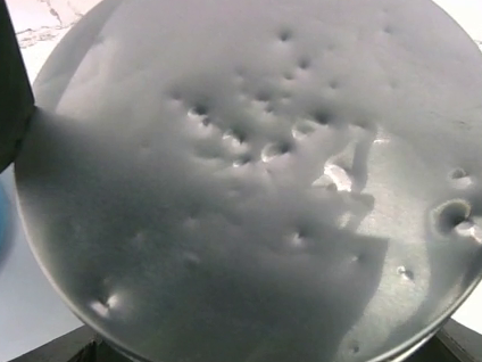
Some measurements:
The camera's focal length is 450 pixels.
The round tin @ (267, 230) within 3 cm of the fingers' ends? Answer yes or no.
No

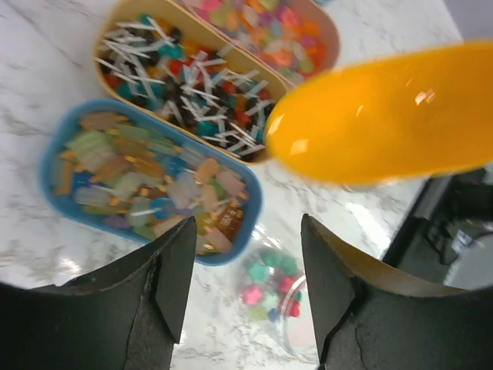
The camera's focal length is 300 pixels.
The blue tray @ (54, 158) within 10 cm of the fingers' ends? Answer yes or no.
No

